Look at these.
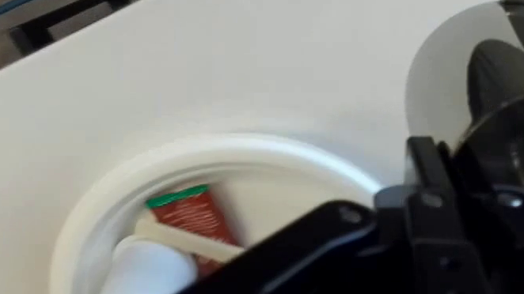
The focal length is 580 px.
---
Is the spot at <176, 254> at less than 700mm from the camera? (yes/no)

Yes

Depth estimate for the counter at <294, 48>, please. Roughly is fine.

313mm

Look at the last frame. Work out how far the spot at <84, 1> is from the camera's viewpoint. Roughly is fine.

530mm

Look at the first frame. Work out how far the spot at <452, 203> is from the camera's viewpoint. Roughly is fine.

124mm

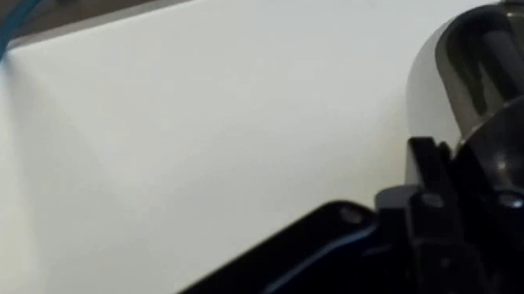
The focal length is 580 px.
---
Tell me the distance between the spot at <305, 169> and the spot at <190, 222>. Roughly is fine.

86mm

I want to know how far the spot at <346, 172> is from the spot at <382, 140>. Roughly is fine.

31mm

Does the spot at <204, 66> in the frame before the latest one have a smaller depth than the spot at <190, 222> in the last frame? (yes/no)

Yes

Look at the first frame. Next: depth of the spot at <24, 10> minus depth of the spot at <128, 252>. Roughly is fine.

901mm

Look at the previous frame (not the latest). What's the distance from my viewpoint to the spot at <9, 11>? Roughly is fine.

1254mm

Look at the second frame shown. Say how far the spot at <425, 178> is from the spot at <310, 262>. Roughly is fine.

46mm

